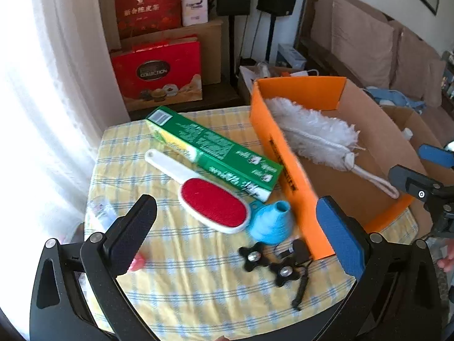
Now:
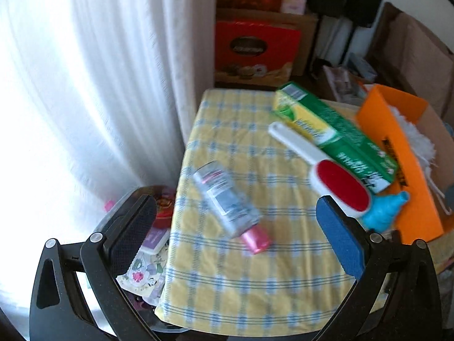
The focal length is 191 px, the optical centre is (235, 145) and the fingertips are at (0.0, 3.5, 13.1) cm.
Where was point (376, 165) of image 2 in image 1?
[245, 175]
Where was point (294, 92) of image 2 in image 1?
[160, 117]
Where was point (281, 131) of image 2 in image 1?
[155, 157]
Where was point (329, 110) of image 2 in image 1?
[193, 126]
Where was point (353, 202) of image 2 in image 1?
[223, 218]
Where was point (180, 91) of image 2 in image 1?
[82, 137]
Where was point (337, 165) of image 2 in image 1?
[206, 181]
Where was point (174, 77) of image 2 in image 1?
[73, 127]
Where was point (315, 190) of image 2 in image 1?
[186, 210]
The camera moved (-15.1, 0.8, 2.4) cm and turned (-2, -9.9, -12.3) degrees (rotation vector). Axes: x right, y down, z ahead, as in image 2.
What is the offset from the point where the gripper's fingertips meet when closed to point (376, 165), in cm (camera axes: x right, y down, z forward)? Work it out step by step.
In image 1: (245, 175)
Lens distortion: too large to triangulate
Estimated depth ≈ 21.1 cm
Right of the camera ≈ 19.7 cm
Down from the camera ≈ 2.8 cm
Offset = (right, down, depth) - fingertips = (19.7, 2.8, 21.1) - (0.0, 3.5, 13.1) = (19.7, -0.7, 8.0) cm
If I closed now, would that point be between the fingertips? no
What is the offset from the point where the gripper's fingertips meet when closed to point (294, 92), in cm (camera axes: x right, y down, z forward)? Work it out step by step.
In image 1: (160, 117)
Lens distortion: too large to triangulate
Estimated depth ≈ 28.2 cm
Right of the camera ≈ 9.4 cm
Down from the camera ≈ -8.3 cm
Offset = (right, down, depth) - fingertips = (9.4, -8.3, 28.2) - (0.0, 3.5, 13.1) = (9.4, -11.8, 15.1) cm
If I closed now, would that point be between the fingertips? no
